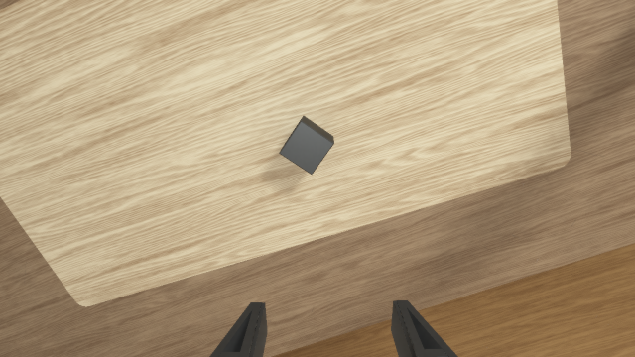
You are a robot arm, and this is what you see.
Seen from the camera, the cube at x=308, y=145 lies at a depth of 0.323 m.
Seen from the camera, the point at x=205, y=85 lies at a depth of 0.347 m.
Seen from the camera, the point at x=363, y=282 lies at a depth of 0.427 m.
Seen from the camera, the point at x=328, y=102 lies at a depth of 0.350 m.
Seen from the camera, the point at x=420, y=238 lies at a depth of 0.403 m.
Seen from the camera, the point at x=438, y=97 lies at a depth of 0.345 m.
